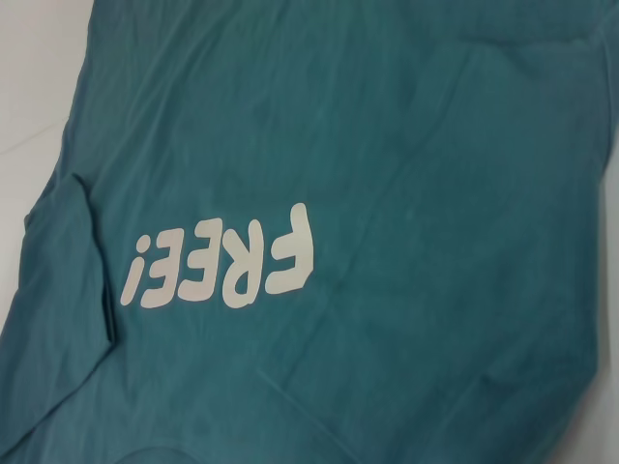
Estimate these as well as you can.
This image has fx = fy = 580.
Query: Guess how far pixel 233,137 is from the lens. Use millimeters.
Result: 390 millimeters
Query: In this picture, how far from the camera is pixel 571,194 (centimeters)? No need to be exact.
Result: 22 centimeters
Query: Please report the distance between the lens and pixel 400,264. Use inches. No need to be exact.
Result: 11 inches
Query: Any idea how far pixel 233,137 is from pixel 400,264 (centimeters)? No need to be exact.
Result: 17 centimeters
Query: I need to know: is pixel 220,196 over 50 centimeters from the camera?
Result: No
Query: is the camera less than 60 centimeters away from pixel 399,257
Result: Yes
